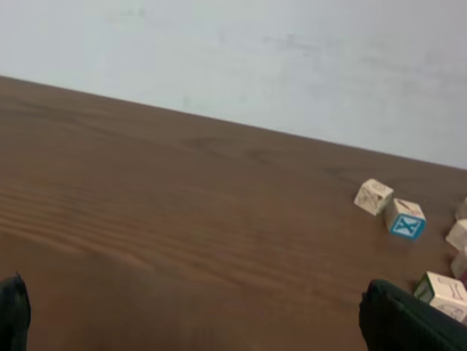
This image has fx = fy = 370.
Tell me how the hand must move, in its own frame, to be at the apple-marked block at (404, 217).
9.2 inches right, then 6.2 inches down, then 10.8 inches forward
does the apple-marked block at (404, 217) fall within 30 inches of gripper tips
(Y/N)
Y
